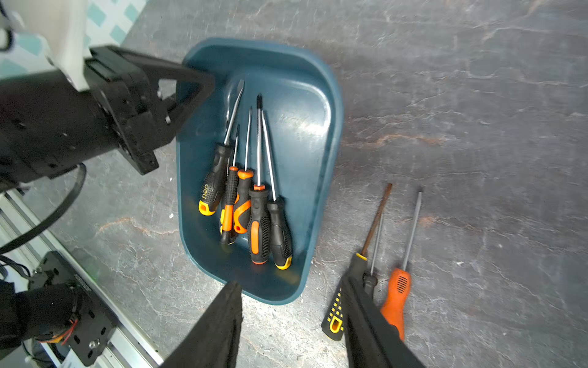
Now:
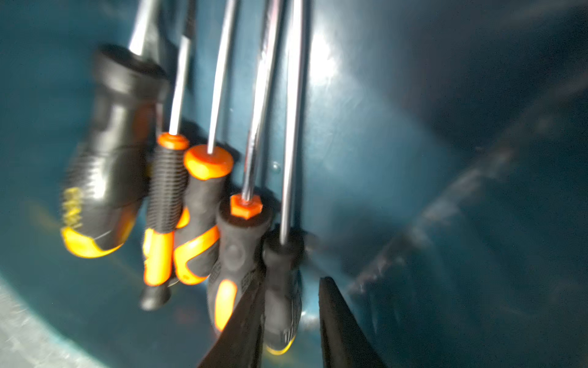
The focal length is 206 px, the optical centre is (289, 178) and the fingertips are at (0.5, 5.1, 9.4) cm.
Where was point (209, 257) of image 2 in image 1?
[247, 214]
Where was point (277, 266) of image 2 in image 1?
[273, 210]
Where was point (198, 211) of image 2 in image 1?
[242, 192]
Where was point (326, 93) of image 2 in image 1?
[278, 145]
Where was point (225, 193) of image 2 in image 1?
[251, 187]
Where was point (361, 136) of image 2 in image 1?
[293, 153]
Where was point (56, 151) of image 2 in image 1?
[200, 176]
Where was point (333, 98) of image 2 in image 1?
[281, 144]
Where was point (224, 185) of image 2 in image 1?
[251, 182]
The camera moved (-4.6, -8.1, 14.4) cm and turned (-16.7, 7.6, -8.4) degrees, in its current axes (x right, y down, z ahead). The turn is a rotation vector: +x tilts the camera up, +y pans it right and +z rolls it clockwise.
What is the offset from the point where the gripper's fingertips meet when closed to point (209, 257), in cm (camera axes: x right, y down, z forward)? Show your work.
In image 1: (247, 214)
Lens distortion: small
With the camera's turn undone = (247, 214) rotated by (16.7, -7.6, 8.4) degrees = (217, 145)
Parallax in y = 145 - 257 = -112 px
Pixels from centre = 145 - 178 = -33 px
Depth = (focal length * move down - pixels from centre * move ahead) / parallax = (206 * (-8.1) - (-33) * 14.4) / (-112) = (-1668.6 - (-475.2)) / (-112) = -1193.4 / (-112) = 10.7 cm
Right of the camera: about -4.2 cm
Down from the camera: about 3.8 cm
From the fingertips = (right, down, depth) - fingertips = (-4.2, 3.8, 10.7) - (0.5, 5.1, 9.4) = (-4.7, -1.3, 1.3) cm
Between the fingers? no
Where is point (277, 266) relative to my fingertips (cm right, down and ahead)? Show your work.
In image 1: (273, 210)
Lens distortion: small
With the camera's turn undone = (273, 210) rotated by (16.7, -7.6, 8.4) degrees = (245, 145)
Parallax in y = 145 - 266 = -121 px
Pixels from centre = 145 - 178 = -33 px
Depth = (focal length * move down - pixels from centre * move ahead) / parallax = (206 * (-8.1) - (-33) * 14.4) / (-121) = (-1668.6 - (-475.2)) / (-121) = -1193.4 / (-121) = 9.9 cm
Right of the camera: about -0.6 cm
Down from the camera: about 3.9 cm
From the fingertips = (right, down, depth) - fingertips = (-0.6, 3.9, 9.9) - (0.5, 5.1, 9.4) = (-1.1, -1.2, 0.5) cm
Between the fingers? maybe
